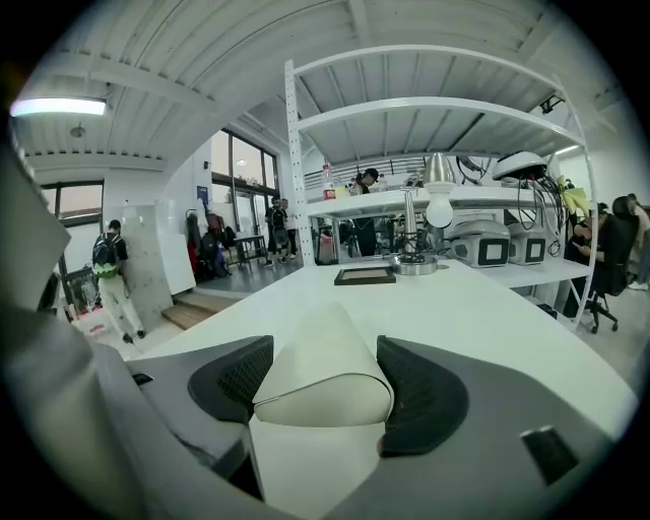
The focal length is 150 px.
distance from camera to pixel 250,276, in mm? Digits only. 2664
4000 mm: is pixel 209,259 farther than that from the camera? No.
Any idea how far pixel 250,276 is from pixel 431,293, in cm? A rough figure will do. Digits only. 289
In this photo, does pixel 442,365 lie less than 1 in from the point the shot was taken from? No.
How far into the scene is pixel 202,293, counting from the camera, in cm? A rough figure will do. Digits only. 212
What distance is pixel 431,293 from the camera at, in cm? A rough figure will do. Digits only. 26
